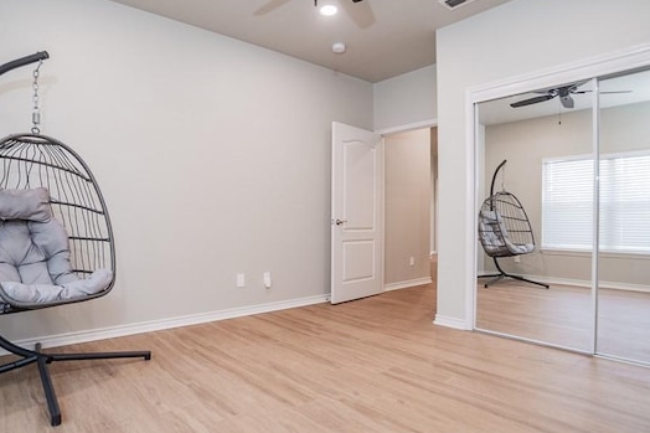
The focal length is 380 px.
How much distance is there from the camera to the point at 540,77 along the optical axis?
3.05 meters

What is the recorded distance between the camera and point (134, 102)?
10.4 feet

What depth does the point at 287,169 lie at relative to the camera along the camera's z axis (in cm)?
420

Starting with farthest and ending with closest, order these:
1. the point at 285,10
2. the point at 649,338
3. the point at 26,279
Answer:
the point at 285,10
the point at 649,338
the point at 26,279

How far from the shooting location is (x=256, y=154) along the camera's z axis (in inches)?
155

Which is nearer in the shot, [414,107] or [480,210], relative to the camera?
[480,210]

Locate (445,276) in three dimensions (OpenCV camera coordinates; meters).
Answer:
(1.12, 0.56, 3.56)

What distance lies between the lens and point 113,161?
3045 mm

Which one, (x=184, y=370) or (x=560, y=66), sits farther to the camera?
(x=560, y=66)

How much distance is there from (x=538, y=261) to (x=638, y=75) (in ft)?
5.01

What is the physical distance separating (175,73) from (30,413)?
2769mm

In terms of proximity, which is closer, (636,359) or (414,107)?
(636,359)

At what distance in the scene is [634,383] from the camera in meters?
2.31

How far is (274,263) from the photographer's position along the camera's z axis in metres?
4.07

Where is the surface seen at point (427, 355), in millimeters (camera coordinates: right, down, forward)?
(734, 1002, 2746)

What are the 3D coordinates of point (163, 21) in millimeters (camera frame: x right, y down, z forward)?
(-1451, -1741, 3333)

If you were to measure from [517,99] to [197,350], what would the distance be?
3.26 meters

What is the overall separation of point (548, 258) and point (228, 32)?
355 cm

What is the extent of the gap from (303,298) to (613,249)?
287 cm

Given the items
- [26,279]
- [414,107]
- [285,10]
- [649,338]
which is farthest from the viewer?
[414,107]

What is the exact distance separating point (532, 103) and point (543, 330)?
1.84 m

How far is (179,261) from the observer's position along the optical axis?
133 inches

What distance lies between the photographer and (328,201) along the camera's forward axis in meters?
4.59
